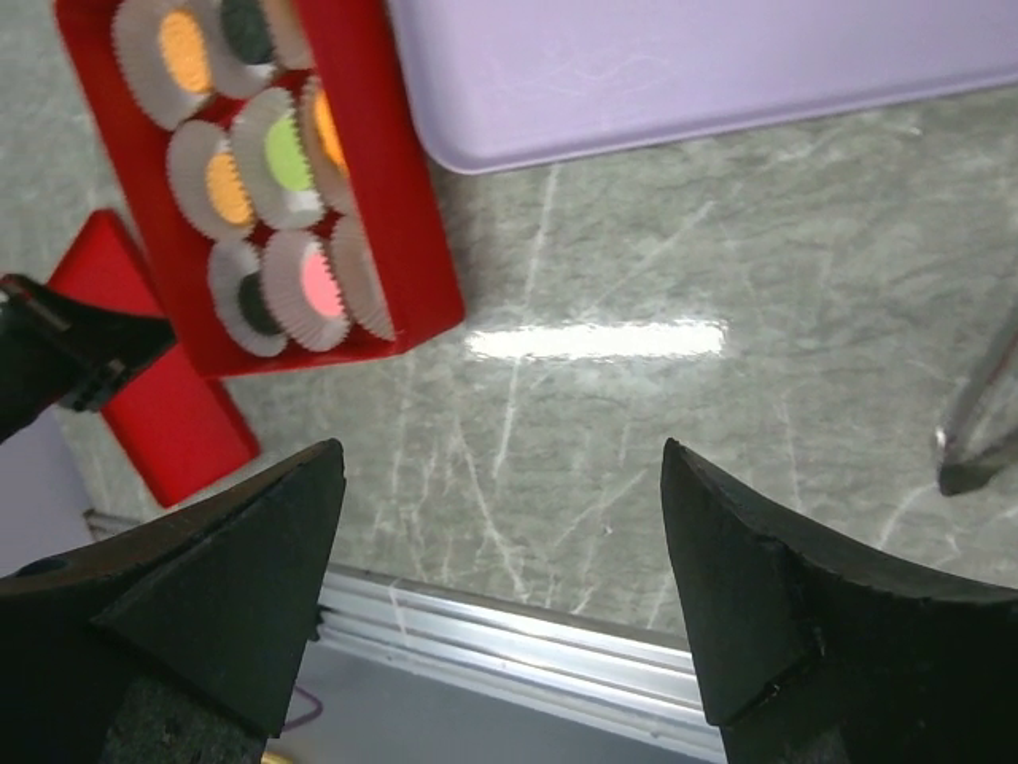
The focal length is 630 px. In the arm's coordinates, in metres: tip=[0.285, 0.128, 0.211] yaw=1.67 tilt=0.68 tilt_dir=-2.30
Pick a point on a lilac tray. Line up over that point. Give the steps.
Lilac tray: pixel (517, 83)
Going straight down, the gripper lands at: (708, 281)
Offset right in the picture ≈ -0.105 m
Offset up in the picture ≈ 0.092 m
Picture right, in the arm's axes = (cos(yaw), sin(yaw)) = (cos(1.67), sin(1.67)) = (-0.099, 0.995)
Picture up, in the arm's axes = (-sin(yaw), cos(yaw)) = (-0.995, -0.099)
Move = offset right × picture right + offset up × picture up = -0.105 × (-0.099, 0.995) + 0.092 × (-0.995, -0.099) = (-0.081, -0.114) m
Goal = tip + move = (0.285, 0.128) + (-0.081, -0.114) = (0.204, 0.014) m
Length of the move = √((-0.081)² + (-0.114)²) = 0.140 m
Lined up to begin with (within 0.02 m)? 0.140 ≥ 0.02, so no
